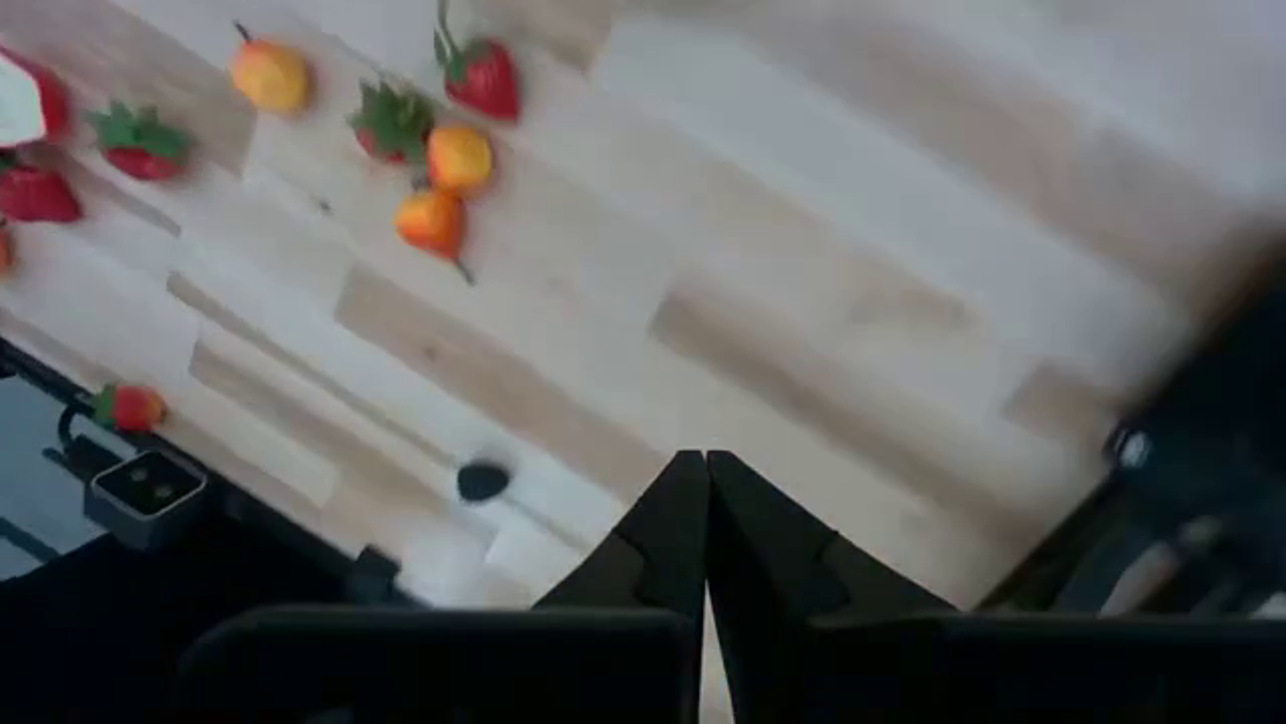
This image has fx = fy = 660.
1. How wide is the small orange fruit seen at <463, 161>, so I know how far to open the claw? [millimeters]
28 mm.
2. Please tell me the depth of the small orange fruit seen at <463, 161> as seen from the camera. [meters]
0.289 m.
